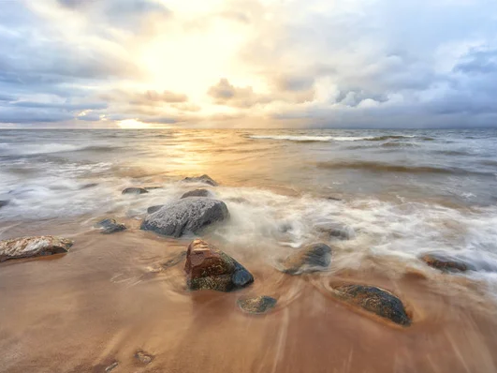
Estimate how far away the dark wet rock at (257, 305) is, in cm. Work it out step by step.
Endpoints: (238, 306), (277, 302)
Actual span ≈ 38.8 cm
Span in pixels = √((277 − 238)² + (306 − 302)²) = 39 px
Focal length ≈ 280 px
Depth = focal length × actual span / span in pixels = 280 × 38.8 / 39 = 278.6 cm
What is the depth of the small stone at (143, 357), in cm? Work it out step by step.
Endpoints: (134, 353), (152, 360)
Actual span ≈ 15.0 cm
Span in pixels = √((152 − 134)² + (360 − 353)²) = 19 px
Depth = focal length × actual span / span in pixels = 280 × 15.0 / 19 = 221.1 cm
